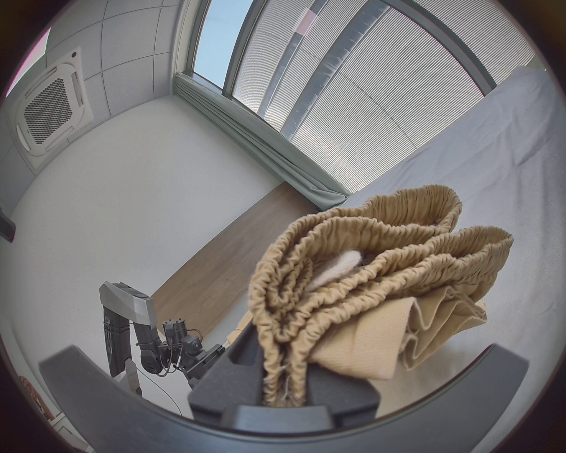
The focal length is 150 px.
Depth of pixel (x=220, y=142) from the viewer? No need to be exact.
54 inches
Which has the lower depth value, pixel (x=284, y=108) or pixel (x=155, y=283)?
pixel (x=155, y=283)
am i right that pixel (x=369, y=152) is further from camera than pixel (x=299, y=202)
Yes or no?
no
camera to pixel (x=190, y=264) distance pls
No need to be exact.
33 inches
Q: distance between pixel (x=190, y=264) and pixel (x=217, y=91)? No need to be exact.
70 inches
